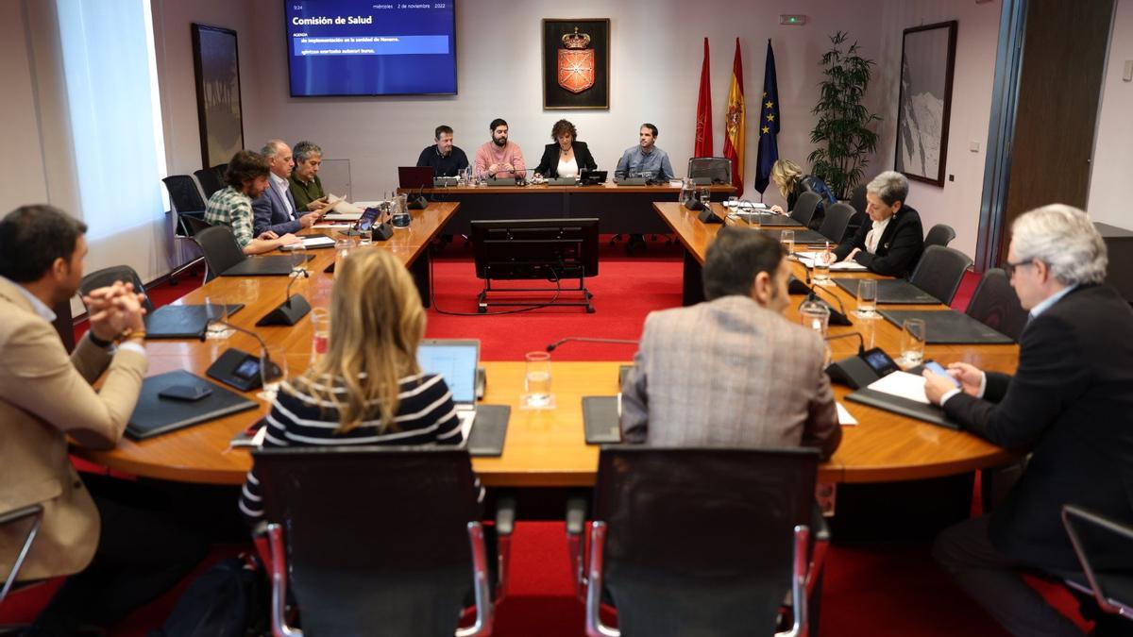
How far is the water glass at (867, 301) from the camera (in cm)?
348.0
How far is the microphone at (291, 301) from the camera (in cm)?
344.7
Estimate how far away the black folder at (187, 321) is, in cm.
340.4
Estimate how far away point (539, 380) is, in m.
2.623
